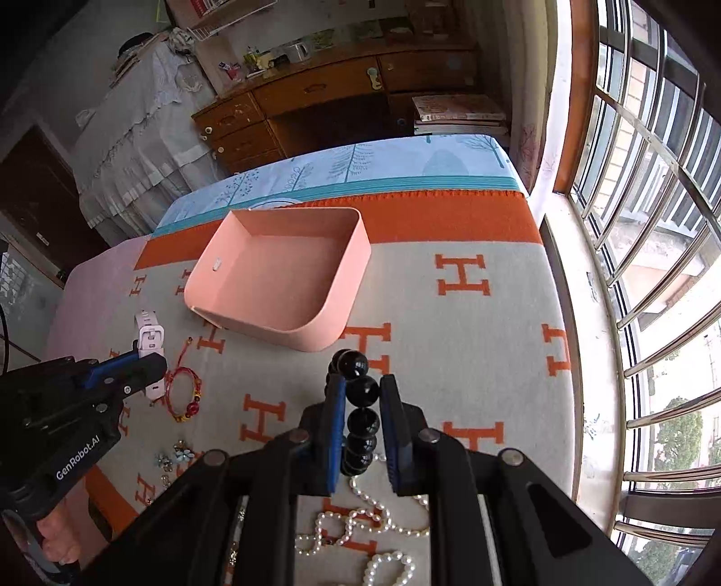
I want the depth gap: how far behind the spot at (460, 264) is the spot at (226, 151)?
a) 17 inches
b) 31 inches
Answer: b) 31 inches
